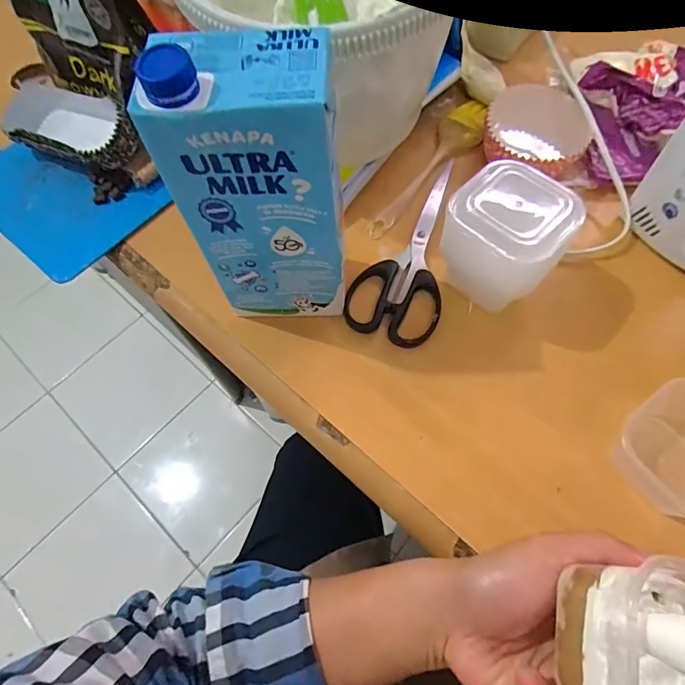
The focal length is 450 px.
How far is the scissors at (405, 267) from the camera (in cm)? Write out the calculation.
Edge pixels: (452, 167), (343, 305)
True size across the view ≈ 15.3 cm
Apparent size = √((452 - 343)² + (305 - 167)²) = 176 px
Depth = focal length × true size / apparent size = 450 × 15.3 / 176 = 39.1 cm
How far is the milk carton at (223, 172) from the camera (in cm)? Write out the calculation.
Edge pixels: (239, 31), (239, 314)
True size across the view ≈ 18.5 cm
Apparent size = 314 - 31 = 283 px
Depth = focal length × true size / apparent size = 450 × 18.5 / 283 = 29.4 cm
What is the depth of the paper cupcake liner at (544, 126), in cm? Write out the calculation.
Edge pixels: (483, 134), (592, 134)
True size across the view ≈ 10.1 cm
Apparent size = 592 - 483 = 109 px
Depth = focal length × true size / apparent size = 450 × 10.1 / 109 = 41.7 cm
